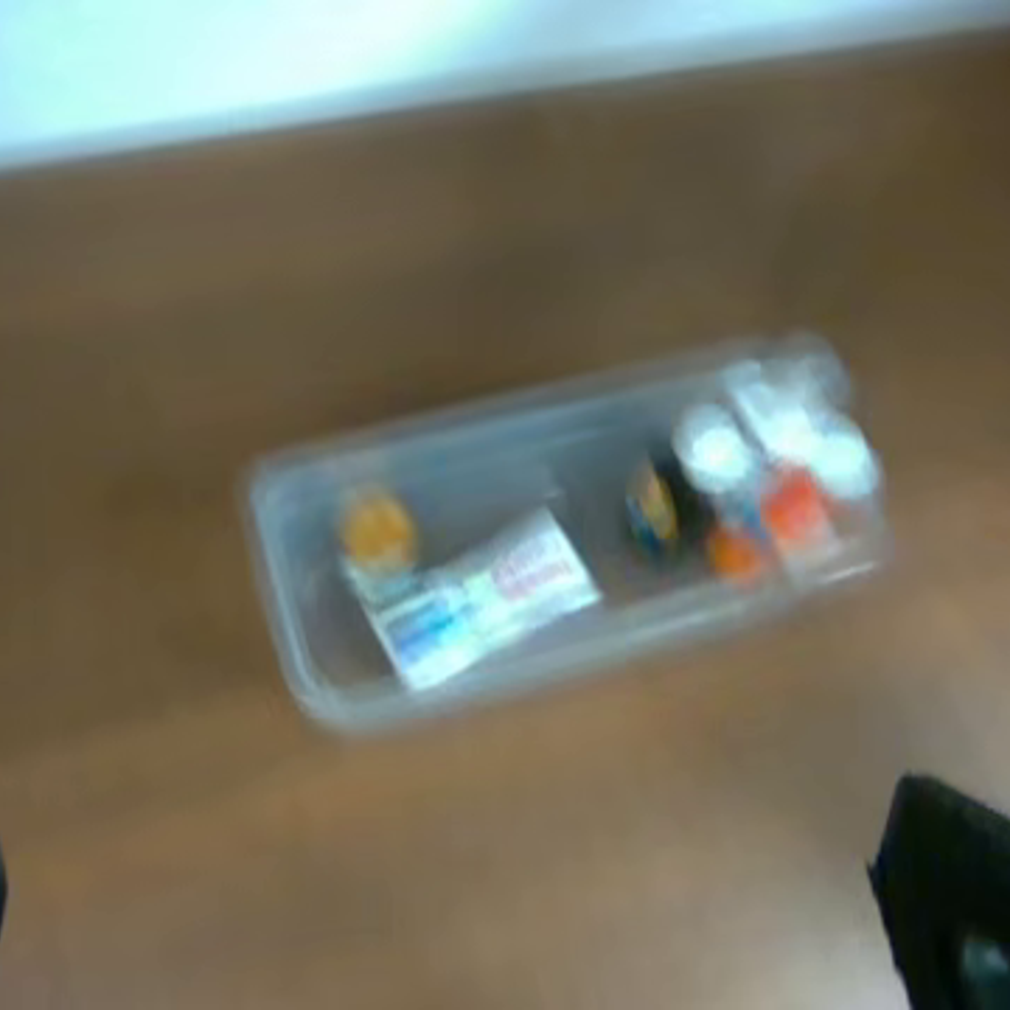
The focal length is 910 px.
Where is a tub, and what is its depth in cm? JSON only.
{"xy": [284, 534], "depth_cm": 51.3}
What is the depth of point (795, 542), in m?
0.501
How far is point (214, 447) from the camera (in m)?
0.578
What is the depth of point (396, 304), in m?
0.644
